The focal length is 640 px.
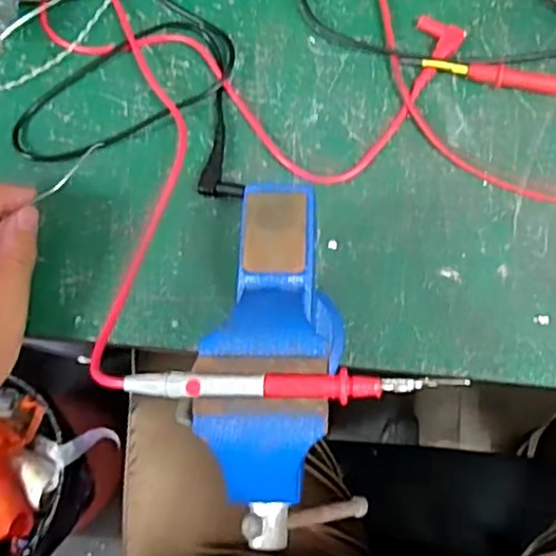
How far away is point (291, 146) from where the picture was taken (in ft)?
1.254

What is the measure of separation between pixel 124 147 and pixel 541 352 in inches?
10.61

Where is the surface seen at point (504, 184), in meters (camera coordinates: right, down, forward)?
(0.134, -0.056, 0.360)

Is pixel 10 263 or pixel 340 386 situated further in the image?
pixel 10 263

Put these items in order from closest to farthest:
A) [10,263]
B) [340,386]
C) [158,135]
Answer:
[340,386] < [10,263] < [158,135]

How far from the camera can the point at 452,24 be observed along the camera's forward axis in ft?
1.247

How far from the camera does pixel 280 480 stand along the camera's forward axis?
0.260 metres

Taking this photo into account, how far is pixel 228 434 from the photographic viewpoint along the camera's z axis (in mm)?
260

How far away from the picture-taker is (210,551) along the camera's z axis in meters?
0.532

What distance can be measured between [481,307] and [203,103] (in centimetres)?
20.8

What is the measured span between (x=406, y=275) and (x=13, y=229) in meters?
0.215

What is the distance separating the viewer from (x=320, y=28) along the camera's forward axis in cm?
39.9

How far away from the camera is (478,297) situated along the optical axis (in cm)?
34.9

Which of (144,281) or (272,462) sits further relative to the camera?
(144,281)

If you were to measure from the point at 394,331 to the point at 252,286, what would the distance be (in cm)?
9.8

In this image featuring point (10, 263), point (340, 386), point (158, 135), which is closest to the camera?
point (340, 386)

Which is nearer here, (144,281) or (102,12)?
(144,281)

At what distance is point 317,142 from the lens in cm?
38.1

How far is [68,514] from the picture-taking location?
868 millimetres

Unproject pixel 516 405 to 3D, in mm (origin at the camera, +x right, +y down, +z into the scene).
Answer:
(391, 200, 1045)

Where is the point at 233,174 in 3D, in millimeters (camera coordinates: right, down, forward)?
(-25, -64, 381)

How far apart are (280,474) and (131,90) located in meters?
0.262
